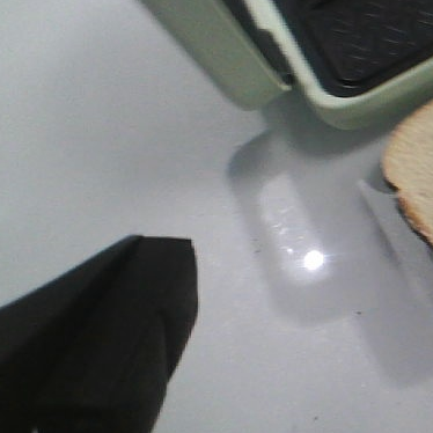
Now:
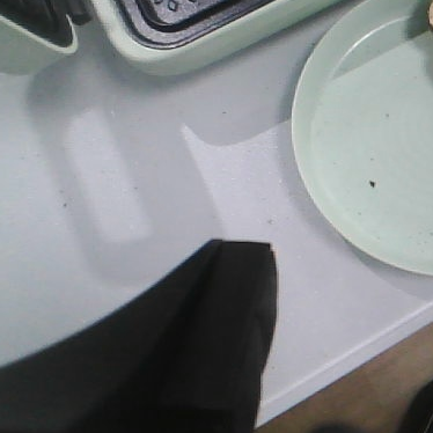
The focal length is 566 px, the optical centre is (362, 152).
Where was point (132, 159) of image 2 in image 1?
[316, 211]
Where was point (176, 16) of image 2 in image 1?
[360, 75]
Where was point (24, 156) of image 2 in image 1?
[225, 216]
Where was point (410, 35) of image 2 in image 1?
out of view
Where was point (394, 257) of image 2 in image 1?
out of view
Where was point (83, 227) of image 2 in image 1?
[272, 272]
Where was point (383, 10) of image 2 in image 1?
out of view
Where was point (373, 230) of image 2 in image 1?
out of view
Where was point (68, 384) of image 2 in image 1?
on the gripper
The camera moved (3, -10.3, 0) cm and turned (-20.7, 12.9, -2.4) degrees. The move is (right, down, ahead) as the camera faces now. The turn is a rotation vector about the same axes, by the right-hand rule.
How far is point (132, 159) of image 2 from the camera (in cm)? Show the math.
Same point in image 1: (316, 211)
Lens distortion: small
Without the rotation = (316, 211) rotated by (20.7, -12.9, 2.4) degrees = (180, -5)
Disparity in y = -5 - 159 = -164 px
Pixels from centre = -5 - 152 = -157 px
Depth = (focal length * move down - pixels from centre * move ahead) / disparity = (566 * (-10.3) - (-157) * 0) / (-164) = (-5829.8 - 0) / (-164) = -5829.8 / (-164) = 35.5 cm
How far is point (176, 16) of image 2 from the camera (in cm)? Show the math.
Same point in image 1: (360, 75)
Lens distortion: small
Without the rotation = (360, 75) rotated by (20.7, -12.9, 2.4) degrees = (229, -164)
Disparity in y = -164 - 16 = -180 px
Pixels from centre = -164 - 152 = -316 px
Depth = (focal length * move down - pixels from centre * move ahead) / disparity = (566 * (-10.3) - (-316) * 0) / (-180) = (-5829.8 - 0) / (-180) = -5829.8 / (-180) = 32.4 cm
